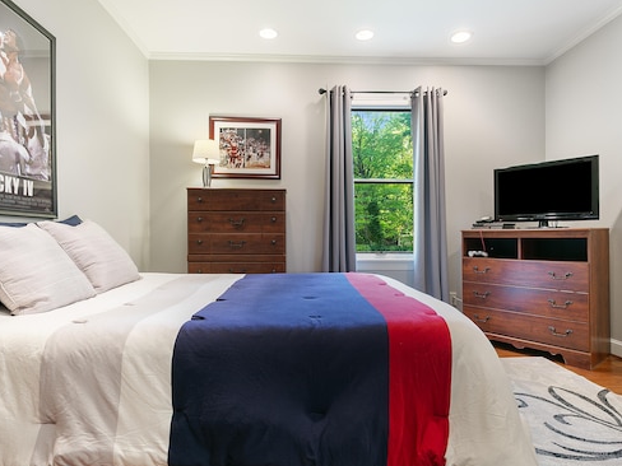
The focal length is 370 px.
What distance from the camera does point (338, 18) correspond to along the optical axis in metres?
3.15

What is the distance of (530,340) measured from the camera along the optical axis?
9.88 ft

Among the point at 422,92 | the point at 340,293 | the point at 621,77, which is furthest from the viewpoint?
the point at 422,92

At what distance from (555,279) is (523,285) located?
238 millimetres

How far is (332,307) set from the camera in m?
1.26

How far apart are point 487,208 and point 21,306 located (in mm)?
3883

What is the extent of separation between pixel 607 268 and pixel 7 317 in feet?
12.5

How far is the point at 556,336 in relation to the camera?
286 cm

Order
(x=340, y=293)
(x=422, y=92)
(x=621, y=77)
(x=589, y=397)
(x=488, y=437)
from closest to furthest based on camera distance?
(x=488, y=437), (x=340, y=293), (x=589, y=397), (x=621, y=77), (x=422, y=92)

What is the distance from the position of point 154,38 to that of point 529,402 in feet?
13.6

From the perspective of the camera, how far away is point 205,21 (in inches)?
126

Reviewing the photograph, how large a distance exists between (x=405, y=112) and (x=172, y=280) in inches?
119

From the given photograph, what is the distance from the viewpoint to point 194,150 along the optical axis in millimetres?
3477

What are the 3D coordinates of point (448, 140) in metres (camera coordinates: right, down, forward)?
(1.42, -0.95, 3.89)

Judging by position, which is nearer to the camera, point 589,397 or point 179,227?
point 589,397

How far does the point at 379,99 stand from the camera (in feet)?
12.7

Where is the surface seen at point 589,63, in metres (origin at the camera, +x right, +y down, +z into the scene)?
(2.46, -1.50, 3.34)

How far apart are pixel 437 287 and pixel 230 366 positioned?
3.05 metres

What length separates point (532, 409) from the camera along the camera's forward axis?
6.63 ft

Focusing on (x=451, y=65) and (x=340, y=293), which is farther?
(x=451, y=65)

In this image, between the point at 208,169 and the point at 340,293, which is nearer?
the point at 340,293

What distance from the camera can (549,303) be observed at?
9.53ft

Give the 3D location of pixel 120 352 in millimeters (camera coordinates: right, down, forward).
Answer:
(-517, 325, 993)
